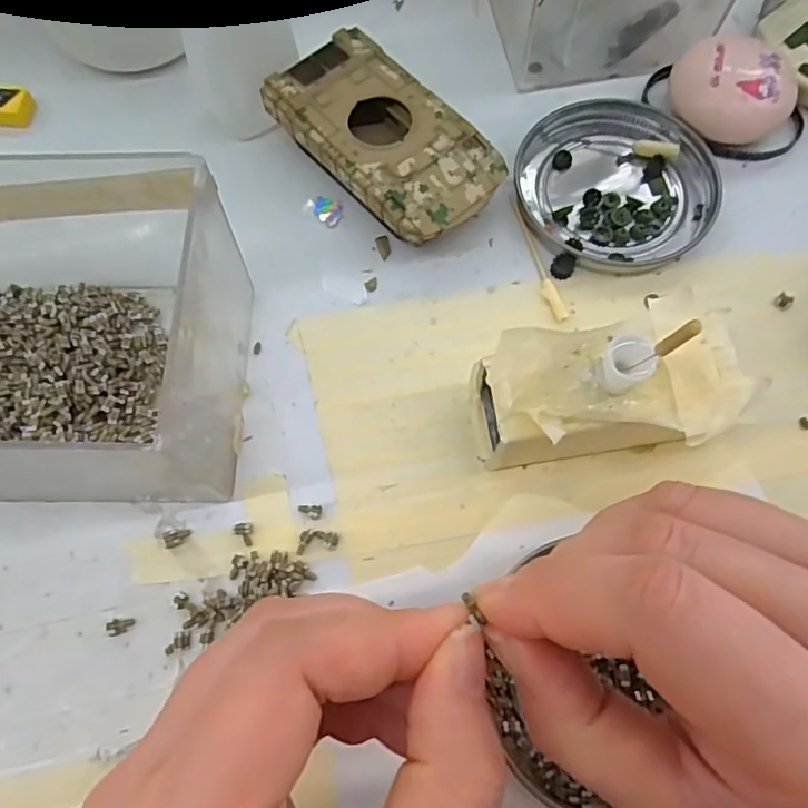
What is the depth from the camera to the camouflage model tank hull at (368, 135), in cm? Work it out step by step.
Edges: (303, 57), (472, 217)
True size across the line of sight ≈ 9.3 cm
Apparent size = √((472 − 303)² + (217 − 57)²) = 233 px
Focal length ≈ 630 px
Distance = focal length × true size / apparent size = 630 × 9.3 / 233 = 25.1 cm
